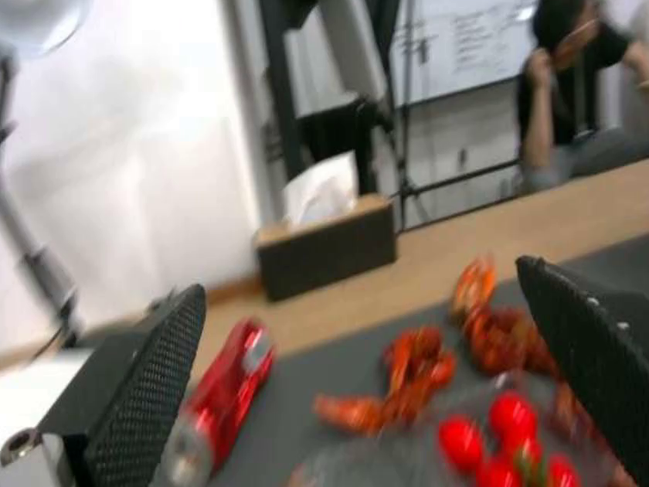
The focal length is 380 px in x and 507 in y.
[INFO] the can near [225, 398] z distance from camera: 35.6 centimeters
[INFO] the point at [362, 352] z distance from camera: 44.0 centimeters
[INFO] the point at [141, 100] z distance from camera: 59.4 centimeters
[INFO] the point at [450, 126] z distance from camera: 268.1 centimeters
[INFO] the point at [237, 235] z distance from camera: 64.1 centimeters
